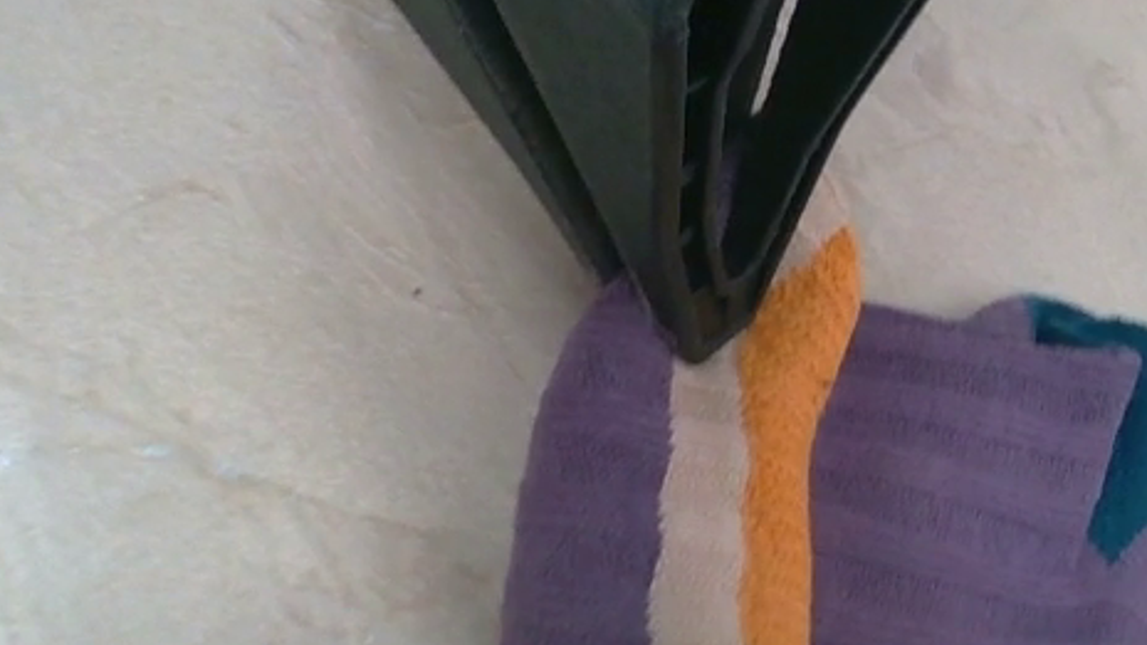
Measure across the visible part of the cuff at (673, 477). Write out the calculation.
Actual size ≈ 3.9 cm
Edges: (530, 461), (808, 493)
Size in pixels = √((808 − 530)² + (493 − 461)²) = 280 px
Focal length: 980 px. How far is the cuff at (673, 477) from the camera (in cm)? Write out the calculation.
Depth = focal length × actual size ÷ size in pixels = 980 × 3.9 ÷ 280 = 13.7 cm
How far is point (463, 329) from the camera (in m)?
0.158
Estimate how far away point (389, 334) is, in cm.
15.4
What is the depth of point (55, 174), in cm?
14.5
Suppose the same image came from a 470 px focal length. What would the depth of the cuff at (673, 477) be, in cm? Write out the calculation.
Depth = focal length × actual size ÷ size in pixels = 470 × 3.9 ÷ 280 = 6.5 cm
